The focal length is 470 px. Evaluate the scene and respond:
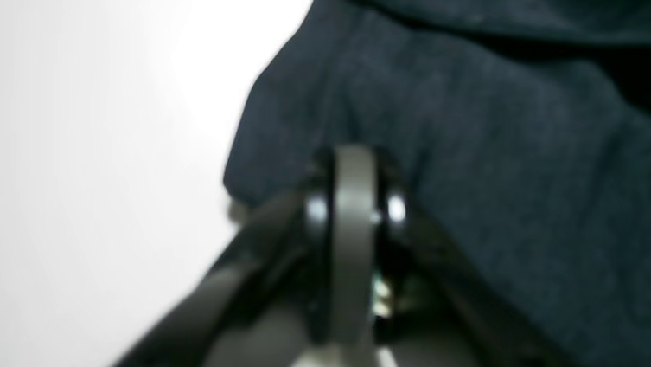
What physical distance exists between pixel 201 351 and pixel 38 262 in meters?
0.12

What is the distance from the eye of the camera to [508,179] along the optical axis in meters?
0.13

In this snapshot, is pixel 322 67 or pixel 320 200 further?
pixel 322 67

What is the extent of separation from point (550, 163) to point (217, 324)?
0.10 m

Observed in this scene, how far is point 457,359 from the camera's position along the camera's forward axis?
0.07 metres

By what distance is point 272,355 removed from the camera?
8.7cm

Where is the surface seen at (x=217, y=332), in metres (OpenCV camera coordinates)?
(-0.015, 0.021, 0.065)

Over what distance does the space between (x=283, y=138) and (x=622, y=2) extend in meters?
0.10

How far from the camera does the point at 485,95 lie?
5.26 inches

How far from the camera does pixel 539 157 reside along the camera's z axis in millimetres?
126

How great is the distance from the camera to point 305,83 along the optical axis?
0.457ft

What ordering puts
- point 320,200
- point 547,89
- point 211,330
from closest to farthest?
point 211,330, point 320,200, point 547,89

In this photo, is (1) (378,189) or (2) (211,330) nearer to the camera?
(2) (211,330)

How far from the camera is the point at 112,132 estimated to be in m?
0.15

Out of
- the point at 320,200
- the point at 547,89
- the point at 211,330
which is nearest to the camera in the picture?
the point at 211,330

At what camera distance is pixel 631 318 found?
11.6cm

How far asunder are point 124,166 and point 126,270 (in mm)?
32

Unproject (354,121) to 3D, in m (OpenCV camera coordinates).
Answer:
(0.008, -0.017, 0.135)

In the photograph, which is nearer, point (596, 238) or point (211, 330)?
point (211, 330)

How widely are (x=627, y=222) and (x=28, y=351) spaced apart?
0.18 metres

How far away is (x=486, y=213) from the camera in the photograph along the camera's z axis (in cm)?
12.5

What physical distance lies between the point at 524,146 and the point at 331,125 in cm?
5.4

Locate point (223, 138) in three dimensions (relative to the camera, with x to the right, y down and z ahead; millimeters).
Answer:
(-31, -13, 146)
